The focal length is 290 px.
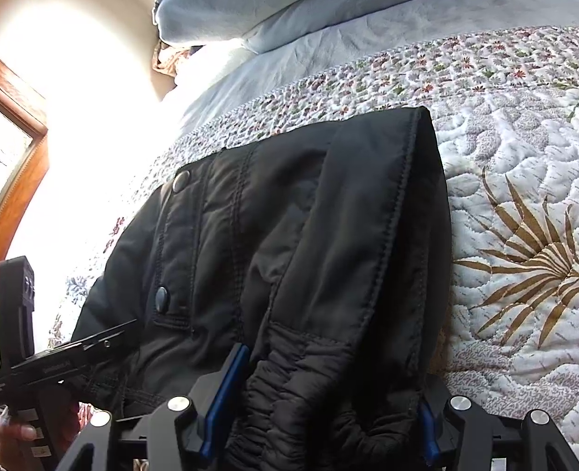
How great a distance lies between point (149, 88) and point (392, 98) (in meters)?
1.767

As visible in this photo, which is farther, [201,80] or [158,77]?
[158,77]

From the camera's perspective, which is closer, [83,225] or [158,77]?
[83,225]

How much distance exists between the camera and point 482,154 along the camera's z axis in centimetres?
15.8

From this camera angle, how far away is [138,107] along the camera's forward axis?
1440 millimetres

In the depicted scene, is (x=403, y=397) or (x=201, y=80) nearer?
(x=403, y=397)

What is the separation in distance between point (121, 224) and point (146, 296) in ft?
1.521

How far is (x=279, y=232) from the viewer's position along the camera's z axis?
4.44 inches

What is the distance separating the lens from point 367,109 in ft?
0.881

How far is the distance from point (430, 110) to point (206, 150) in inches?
14.36

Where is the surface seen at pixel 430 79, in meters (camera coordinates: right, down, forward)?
(0.138, -0.168, 0.239)

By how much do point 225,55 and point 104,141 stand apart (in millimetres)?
942

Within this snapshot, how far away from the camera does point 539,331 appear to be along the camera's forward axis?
8.5cm

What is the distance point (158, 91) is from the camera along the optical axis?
5.004 ft

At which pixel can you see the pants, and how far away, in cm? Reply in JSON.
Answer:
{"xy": [319, 245], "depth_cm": 8.6}

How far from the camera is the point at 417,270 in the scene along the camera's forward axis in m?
0.079

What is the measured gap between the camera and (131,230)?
0.750 feet

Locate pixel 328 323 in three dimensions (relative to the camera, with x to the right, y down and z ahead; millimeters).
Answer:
(10, 24, 75)
